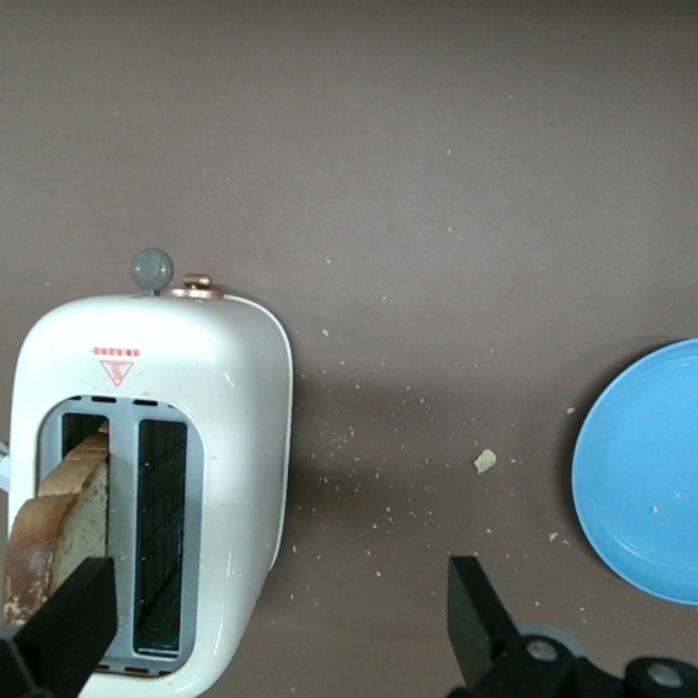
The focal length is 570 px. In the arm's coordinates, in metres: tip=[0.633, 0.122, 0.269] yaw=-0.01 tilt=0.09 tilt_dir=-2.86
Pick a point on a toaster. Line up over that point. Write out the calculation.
Toaster: pixel (229, 394)
Where the gripper would land: (338, 394)
Gap right in the picture ≈ -0.045 m
Gap up in the picture ≈ 0.030 m
Picture right, in the arm's axes = (cos(yaw), sin(yaw)) = (cos(-0.01), sin(-0.01)) = (1.000, -0.010)
Picture up, in the arm's axes = (-sin(yaw), cos(yaw)) = (0.010, 1.000)
Move = gap right × picture right + gap up × picture up = -0.045 × (1.000, -0.010) + 0.030 × (0.010, 1.000) = (-0.045, 0.030) m
New position = tip + move = (0.633, 0.122) + (-0.045, 0.030) = (0.588, 0.152) m
Length of the move = √((-0.045)² + 0.030²) = 0.054 m
Lined up before the move (within 0.02 m)? 0.054 ≥ 0.02, so no
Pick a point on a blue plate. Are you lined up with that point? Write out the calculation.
Blue plate: pixel (685, 466)
Where the gripper would land: (338, 394)
Gap right in the picture ≈ 0.262 m
Gap up in the picture ≈ -0.056 m
Picture right, in the arm's axes = (cos(yaw), sin(yaw)) = (cos(-0.01), sin(-0.01)) = (1.000, -0.010)
Picture up, in the arm's axes = (-sin(yaw), cos(yaw)) = (0.010, 1.000)
Move = gap right × picture right + gap up × picture up = 0.262 × (1.000, -0.010) + (-0.056) × (0.010, 1.000) = (0.261, -0.059) m
New position = tip + move = (0.633, 0.122) + (0.261, -0.059) = (0.894, 0.063) m
Length of the move = √(0.261² + (-0.059)²) = 0.268 m
Lined up (within 0.02 m)? 0.268 ≥ 0.02, so no
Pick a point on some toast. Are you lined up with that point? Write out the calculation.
Toast: pixel (54, 515)
Where the gripper would land: (338, 394)
Gap right in the picture ≈ -0.113 m
Gap up in the picture ≈ -0.015 m
Picture right, in the arm's axes = (cos(yaw), sin(yaw)) = (cos(-0.01), sin(-0.01)) = (1.000, -0.010)
Picture up, in the arm's axes = (-sin(yaw), cos(yaw)) = (0.010, 1.000)
Move = gap right × picture right + gap up × picture up = -0.113 × (1.000, -0.010) + (-0.015) × (0.010, 1.000) = (-0.113, -0.014) m
New position = tip + move = (0.633, 0.122) + (-0.113, -0.014) = (0.520, 0.108) m
Length of the move = √((-0.113)² + (-0.014)²) = 0.114 m
Lined up (within 0.02 m)? 0.114 ≥ 0.02, so no
